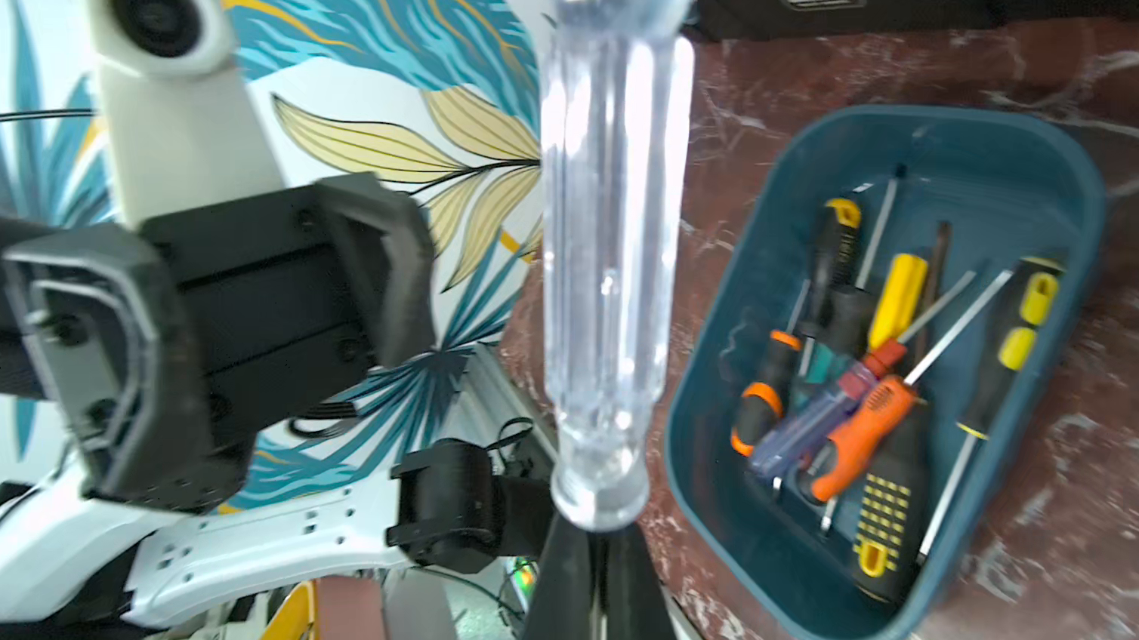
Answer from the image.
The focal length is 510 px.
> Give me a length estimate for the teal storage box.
24.4 centimeters
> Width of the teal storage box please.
16.6 centimeters
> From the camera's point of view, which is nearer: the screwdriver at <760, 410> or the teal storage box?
the teal storage box
